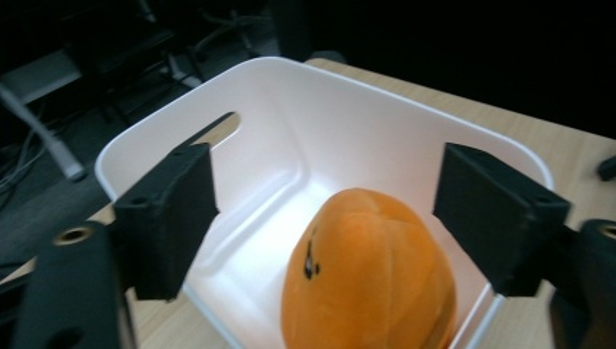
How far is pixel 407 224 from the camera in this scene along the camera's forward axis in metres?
0.168

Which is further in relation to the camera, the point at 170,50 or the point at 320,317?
the point at 170,50

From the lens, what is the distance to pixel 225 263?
0.320 metres

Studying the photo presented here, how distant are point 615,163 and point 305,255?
0.342 metres

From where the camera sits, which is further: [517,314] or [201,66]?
[201,66]

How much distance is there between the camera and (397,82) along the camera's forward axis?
0.493 metres

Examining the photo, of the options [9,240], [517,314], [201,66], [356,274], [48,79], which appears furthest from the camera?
[201,66]

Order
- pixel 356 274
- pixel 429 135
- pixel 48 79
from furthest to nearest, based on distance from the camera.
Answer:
pixel 48 79
pixel 429 135
pixel 356 274

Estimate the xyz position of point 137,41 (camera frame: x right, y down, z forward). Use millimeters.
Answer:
(-773, -602, 1415)

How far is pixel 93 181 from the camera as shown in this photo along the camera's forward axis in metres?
1.462

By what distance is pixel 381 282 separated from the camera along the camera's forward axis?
148 millimetres

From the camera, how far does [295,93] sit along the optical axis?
30.2 centimetres

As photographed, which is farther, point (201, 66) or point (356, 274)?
point (201, 66)

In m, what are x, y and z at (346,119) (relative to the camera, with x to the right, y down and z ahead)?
(0.034, -0.048, 0.278)

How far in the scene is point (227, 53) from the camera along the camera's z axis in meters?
2.033

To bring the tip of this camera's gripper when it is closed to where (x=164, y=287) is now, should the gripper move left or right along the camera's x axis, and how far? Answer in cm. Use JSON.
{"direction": "left", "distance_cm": 3.8}

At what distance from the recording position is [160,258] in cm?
7.1

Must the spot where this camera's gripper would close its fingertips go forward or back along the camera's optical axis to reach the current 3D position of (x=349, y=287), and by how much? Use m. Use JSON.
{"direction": "forward", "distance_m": 0.043}

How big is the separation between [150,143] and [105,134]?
1739 millimetres

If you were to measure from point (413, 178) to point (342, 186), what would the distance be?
0.099 metres

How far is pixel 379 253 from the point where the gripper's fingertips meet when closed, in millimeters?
67

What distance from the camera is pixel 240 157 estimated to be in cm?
33.5

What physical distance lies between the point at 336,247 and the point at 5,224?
178.3cm

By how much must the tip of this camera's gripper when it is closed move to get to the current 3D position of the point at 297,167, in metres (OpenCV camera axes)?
(-0.018, -0.003, 0.267)

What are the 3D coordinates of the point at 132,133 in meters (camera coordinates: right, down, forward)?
(-0.140, -0.033, 0.251)

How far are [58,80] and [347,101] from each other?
6.112 feet

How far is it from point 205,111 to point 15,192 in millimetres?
1760
